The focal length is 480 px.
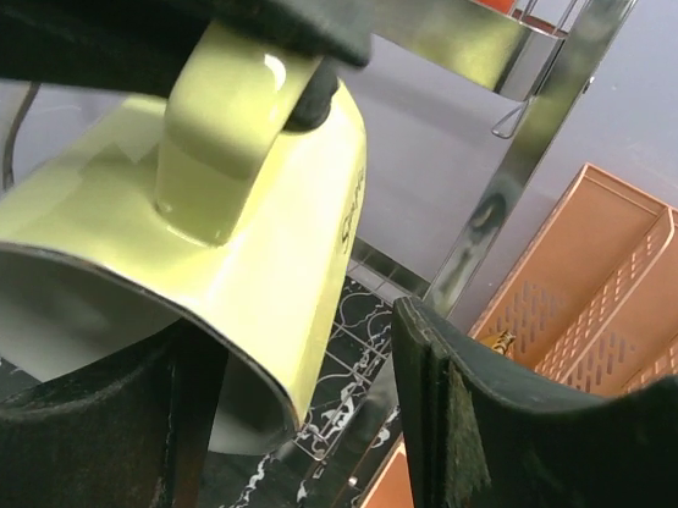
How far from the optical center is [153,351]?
95 mm

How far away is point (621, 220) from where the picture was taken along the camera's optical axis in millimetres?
454

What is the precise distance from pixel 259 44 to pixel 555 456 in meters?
0.061

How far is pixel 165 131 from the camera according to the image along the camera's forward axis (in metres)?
0.063

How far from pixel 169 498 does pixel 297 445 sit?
359 mm

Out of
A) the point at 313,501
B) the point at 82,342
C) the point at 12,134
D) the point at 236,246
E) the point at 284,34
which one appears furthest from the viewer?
the point at 12,134

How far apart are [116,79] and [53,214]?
24 millimetres

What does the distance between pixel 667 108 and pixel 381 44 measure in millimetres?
296

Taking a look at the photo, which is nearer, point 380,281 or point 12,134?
point 12,134

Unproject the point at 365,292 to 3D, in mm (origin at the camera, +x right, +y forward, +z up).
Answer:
(35, 637, -51)

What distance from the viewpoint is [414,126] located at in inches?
22.21

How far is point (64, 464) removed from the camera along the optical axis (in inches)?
2.15

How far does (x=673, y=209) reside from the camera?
1.414ft

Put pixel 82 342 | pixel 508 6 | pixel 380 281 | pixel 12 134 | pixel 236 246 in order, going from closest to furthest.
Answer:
pixel 236 246
pixel 82 342
pixel 508 6
pixel 12 134
pixel 380 281

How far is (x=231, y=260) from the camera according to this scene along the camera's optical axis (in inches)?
3.20

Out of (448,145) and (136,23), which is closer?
(136,23)

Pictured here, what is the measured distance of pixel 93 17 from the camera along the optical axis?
0.206ft

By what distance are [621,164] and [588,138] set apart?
1.59 inches

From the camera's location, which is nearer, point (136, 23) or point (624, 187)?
point (136, 23)

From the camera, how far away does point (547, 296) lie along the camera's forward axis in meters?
0.511

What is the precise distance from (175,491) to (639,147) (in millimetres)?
509

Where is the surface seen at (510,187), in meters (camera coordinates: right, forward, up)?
(0.097, 0.272, 0.038)

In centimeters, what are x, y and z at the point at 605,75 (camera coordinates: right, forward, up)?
(25.5, 45.6, 17.1)
